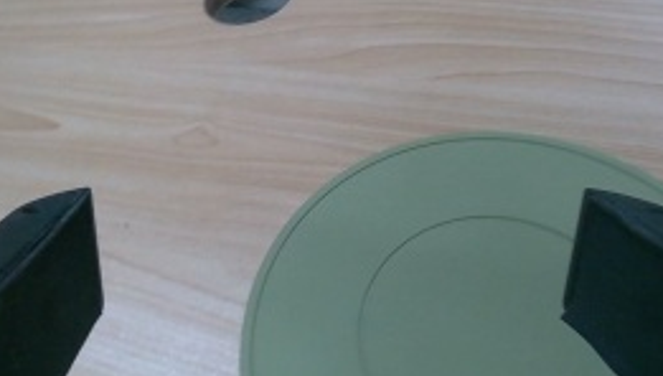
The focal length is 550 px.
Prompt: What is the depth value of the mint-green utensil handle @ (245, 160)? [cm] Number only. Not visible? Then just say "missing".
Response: missing

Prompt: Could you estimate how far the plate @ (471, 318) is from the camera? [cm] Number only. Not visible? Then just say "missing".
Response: 17.5

